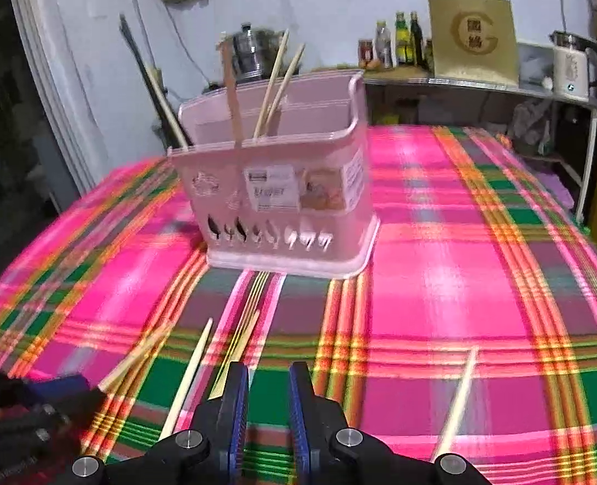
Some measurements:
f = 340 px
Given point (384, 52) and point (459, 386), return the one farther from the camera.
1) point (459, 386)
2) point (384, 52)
2) point (384, 52)
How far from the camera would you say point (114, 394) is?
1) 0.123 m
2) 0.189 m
2) 0.189 m
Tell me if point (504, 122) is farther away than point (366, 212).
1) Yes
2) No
1) Yes
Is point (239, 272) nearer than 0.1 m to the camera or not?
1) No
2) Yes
1) No
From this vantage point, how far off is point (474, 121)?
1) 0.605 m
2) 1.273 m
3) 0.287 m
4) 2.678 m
2) 1.273 m
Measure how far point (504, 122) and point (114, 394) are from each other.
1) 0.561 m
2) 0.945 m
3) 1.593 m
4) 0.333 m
3) 1.593 m
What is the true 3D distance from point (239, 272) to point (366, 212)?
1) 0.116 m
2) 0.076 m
1) 0.116 m
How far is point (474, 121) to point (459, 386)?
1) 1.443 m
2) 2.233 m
1) 1.443 m
